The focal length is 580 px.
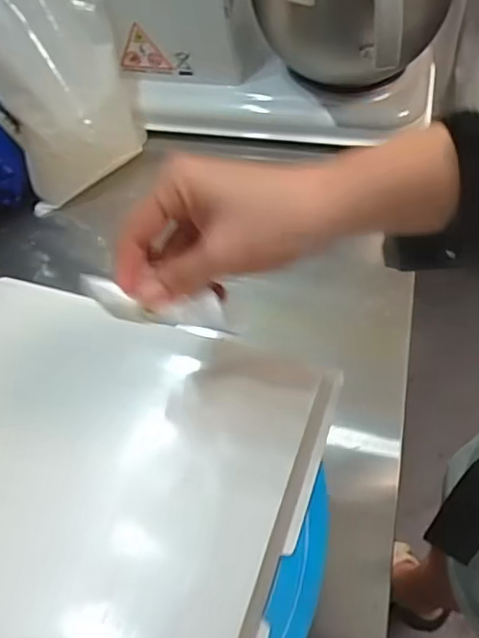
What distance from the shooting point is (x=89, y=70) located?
62.3cm

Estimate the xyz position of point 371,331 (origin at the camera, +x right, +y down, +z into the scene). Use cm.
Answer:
(13.0, 1.3, 55.7)

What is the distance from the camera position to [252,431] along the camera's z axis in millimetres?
344

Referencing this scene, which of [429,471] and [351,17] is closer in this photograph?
[351,17]

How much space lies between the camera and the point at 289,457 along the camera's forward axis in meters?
0.333

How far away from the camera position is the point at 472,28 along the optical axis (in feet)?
4.362

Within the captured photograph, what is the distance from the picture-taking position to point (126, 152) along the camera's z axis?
65.9 cm

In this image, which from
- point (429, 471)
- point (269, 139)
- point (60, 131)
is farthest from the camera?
point (429, 471)

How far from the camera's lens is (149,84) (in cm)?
69.7

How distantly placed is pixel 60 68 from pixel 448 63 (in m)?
1.119

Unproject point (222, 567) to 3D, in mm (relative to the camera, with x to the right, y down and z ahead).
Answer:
(-9, 133, 314)

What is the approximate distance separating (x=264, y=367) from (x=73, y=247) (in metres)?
0.421

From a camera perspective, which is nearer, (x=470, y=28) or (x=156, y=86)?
(x=156, y=86)

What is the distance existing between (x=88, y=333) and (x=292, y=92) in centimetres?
41.8

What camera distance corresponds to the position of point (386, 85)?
0.641m

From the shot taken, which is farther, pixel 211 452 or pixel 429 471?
pixel 429 471

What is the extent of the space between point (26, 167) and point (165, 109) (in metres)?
0.176

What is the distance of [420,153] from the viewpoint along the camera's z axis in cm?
26.5

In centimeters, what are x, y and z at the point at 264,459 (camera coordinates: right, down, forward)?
(1.5, 8.1, 33.5)

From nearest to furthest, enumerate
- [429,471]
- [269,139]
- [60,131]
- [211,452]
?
1. [211,452]
2. [60,131]
3. [269,139]
4. [429,471]

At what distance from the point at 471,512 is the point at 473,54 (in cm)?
136.1

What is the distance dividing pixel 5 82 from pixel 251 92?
264 mm

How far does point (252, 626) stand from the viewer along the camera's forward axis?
0.966 ft
